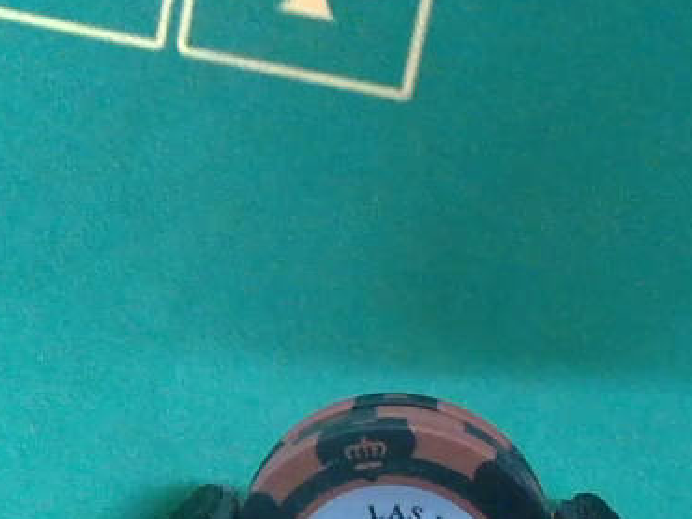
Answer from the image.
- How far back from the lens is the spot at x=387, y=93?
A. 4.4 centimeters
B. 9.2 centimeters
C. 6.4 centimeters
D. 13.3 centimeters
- D.
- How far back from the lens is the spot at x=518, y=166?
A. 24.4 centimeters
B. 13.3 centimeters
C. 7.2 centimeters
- B.
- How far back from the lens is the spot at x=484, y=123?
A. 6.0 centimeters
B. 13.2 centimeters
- B.
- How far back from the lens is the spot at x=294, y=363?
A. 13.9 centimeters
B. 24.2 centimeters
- A.
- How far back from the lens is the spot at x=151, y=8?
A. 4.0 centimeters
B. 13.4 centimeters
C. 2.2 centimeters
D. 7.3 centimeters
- B.
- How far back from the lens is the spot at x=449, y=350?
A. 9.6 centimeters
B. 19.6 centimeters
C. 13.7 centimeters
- C.
